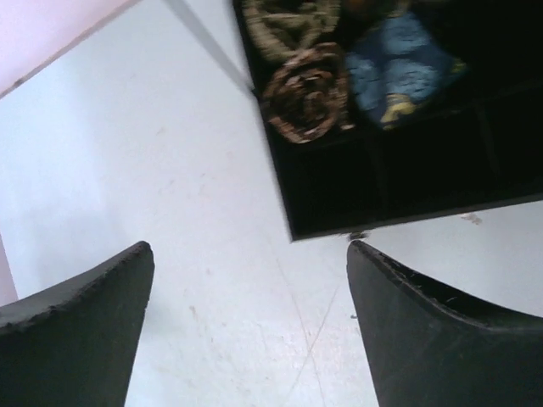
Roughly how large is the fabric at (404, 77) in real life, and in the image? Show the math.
Actual size ≈ 7.2 cm
Endpoints: (367, 34), (426, 103)
Size in pixels = √((426 - 367)² + (103 - 34)²) = 91 px
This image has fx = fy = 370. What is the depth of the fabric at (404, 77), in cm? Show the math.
Depth = focal length · actual size / size in pixels = 370 · 7.2 / 91 = 29.3 cm
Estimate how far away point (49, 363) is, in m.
0.074
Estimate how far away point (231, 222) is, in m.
0.479
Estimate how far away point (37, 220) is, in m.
0.708
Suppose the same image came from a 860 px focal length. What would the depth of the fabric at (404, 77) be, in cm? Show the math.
Depth = focal length · actual size / size in pixels = 860 · 7.2 / 91 = 68.0 cm
